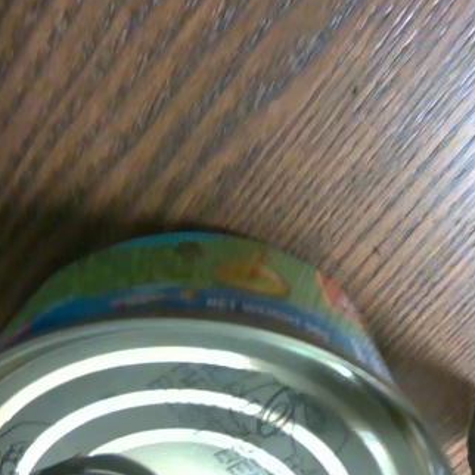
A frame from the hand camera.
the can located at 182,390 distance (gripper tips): 1.7in.
